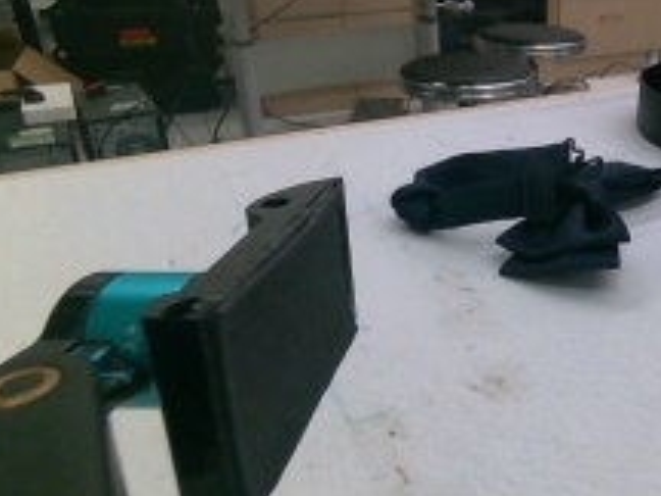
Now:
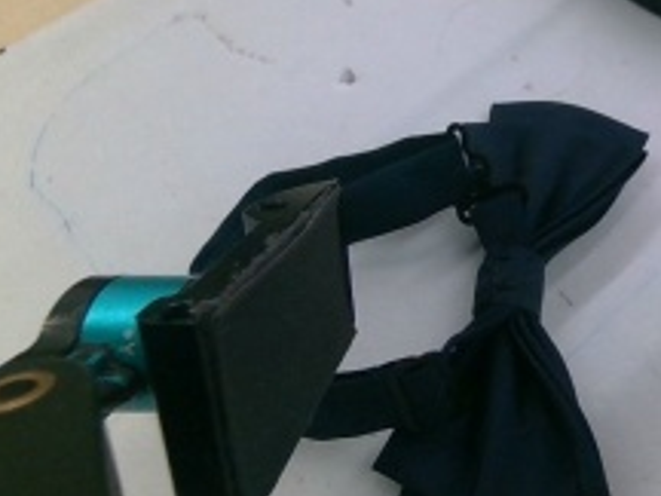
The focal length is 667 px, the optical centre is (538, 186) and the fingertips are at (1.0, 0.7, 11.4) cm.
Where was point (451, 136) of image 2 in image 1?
[565, 144]
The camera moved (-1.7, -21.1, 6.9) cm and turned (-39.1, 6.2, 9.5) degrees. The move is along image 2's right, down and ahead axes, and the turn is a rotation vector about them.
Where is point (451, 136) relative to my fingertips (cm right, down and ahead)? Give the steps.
In image 1: (565, 144)
Lens distortion: small
With the camera's turn undone = (565, 144) rotated by (39.1, -6.2, -9.5) degrees = (428, -427)
Disparity in y = -427 - 136 = -563 px
Pixels from centre = -427 - 186 = -613 px
Depth = (focal length * move down - pixels from centre * move ahead) / disparity = (667 * (-21.1) - (-613) * 6.9) / (-563) = (-14073.7 - (-4229.7)) / (-563) = -9844 / (-563) = 17.5 cm
Right of the camera = (x - centre x) * depth / focal length = (451 - 538) * 17.5 / 667 = -2.3 cm
Down from the camera = (y - centre y) * depth / focal length = (136 - 186) * 17.5 / 667 = -1.3 cm
From the fingertips = (right, down, depth) - fingertips = (-2.3, -1.3, 17.5) - (1.0, 0.7, 11.4) = (-3.3, -2.0, 6.1) cm
Between the fingers? no
